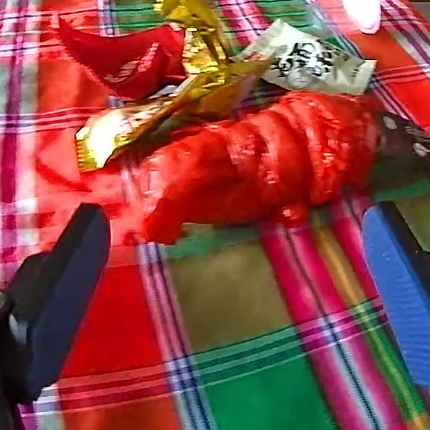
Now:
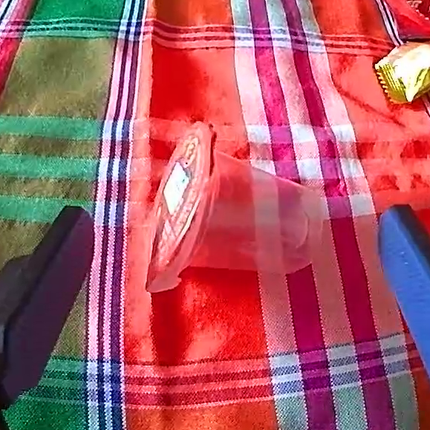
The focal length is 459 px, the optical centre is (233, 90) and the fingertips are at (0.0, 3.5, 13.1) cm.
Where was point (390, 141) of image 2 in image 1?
[70, 209]
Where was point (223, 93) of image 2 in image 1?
out of view
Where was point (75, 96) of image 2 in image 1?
out of view
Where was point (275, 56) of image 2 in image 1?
out of view
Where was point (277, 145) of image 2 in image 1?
out of view
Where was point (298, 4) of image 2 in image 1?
[22, 87]
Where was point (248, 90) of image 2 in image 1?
out of view
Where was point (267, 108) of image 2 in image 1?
out of view
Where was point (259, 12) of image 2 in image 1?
out of view
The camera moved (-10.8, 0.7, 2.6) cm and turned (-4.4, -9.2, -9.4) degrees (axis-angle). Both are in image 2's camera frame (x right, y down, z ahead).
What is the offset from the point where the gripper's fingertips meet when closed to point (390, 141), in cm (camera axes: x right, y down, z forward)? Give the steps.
Match in image 1: (70, 209)
Lens distortion: too large to triangulate
Depth ≈ 17.2 cm
Right of the camera ≈ 6.1 cm
Down from the camera ≈ 2.0 cm
From the fingertips = (right, down, depth) − fingertips = (6.1, 2.0, 17.2) − (0.0, 3.5, 13.1) = (6.1, -1.5, 4.1) cm
Between the fingers? no
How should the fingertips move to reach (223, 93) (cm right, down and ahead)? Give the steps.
Match in image 1: out of view, so can't triangulate
Depth ≈ 17.7 cm
Right of the camera = (x − centre x) × depth / focal length = (223 − 233) × 17.7 / 459 = -0.4 cm
Down from the camera = (y − centre y) × depth / focal length = (93 − 90) × 17.7 / 459 = 0.1 cm
From the fingertips = (right, down, depth) − fingertips = (-0.4, 0.1, 17.7) − (0.0, 3.5, 13.1) = (-0.4, -3.4, 4.6) cm
Between the fingers? no
